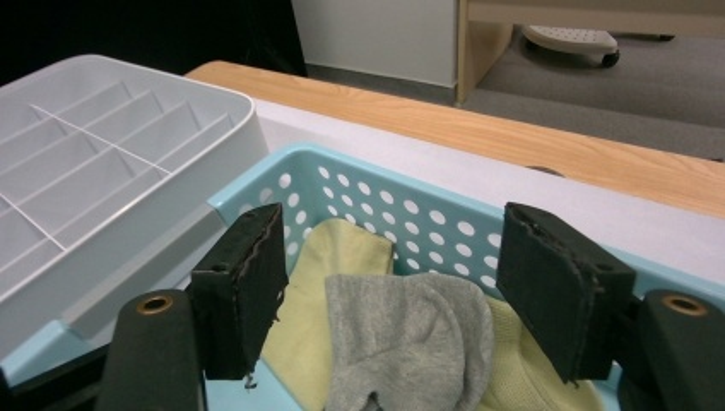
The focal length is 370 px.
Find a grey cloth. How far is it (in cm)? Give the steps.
Position in the image: (411, 322)
Edges: (332, 342), (493, 342)
Size in the image = 493 - 332 = 161 px
Actual size ≈ 7.4 cm
Depth = focal length × actual size / size in the image = 370 × 7.4 / 161 = 17.0 cm
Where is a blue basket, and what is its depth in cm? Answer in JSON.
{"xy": [442, 226], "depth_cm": 18.5}
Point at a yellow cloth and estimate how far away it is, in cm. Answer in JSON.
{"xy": [342, 250], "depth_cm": 22.4}
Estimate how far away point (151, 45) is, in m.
1.160
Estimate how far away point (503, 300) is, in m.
0.187
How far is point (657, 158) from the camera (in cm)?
31.2
